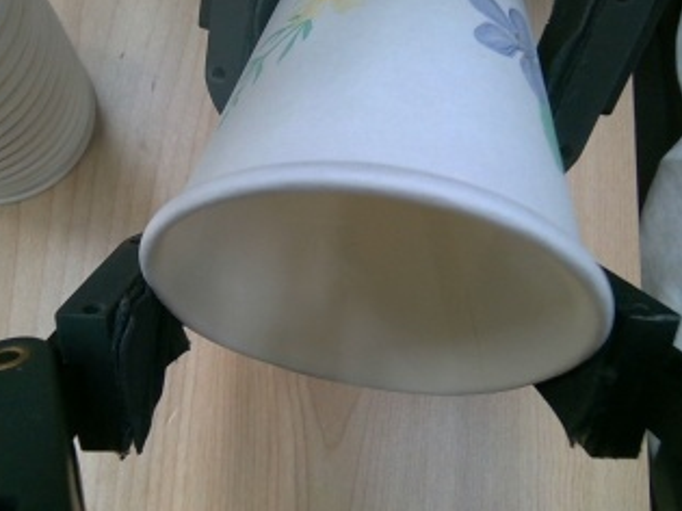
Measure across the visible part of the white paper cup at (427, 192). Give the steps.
True span ≈ 5.0 cm
Endpoints: (185, 192), (568, 192)
Span in pixels = 568 − 185 = 383 px
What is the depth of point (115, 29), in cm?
18.5
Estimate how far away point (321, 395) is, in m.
0.171
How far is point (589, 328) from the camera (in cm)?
6.8
